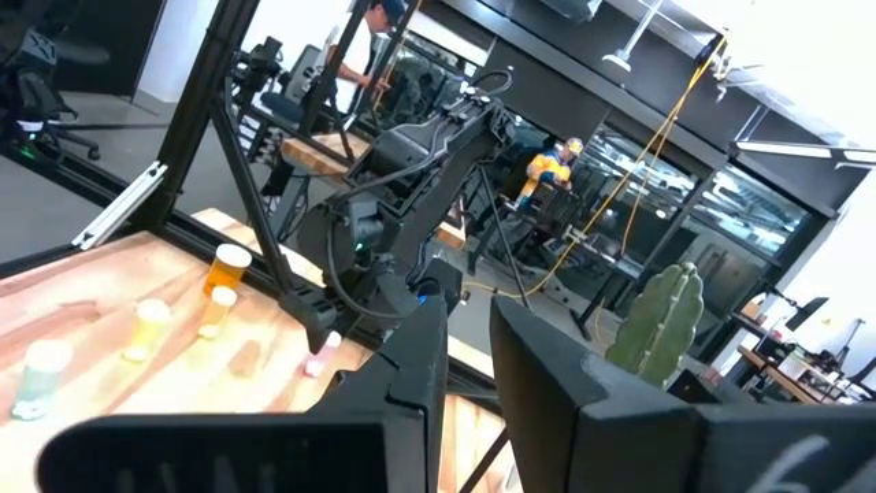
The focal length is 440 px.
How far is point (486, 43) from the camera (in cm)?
419.2
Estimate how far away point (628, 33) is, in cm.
411.7
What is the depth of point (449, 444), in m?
0.580
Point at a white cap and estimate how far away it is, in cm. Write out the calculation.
Location: (233, 254)
Edge pixels: (218, 247), (249, 263)
Size in the image = √((249 - 218)² + (263 - 247)²) = 35 px
Actual size ≈ 4.6 cm
Depth = focal length × actual size / size in the image = 440 × 4.6 / 35 = 57.8 cm
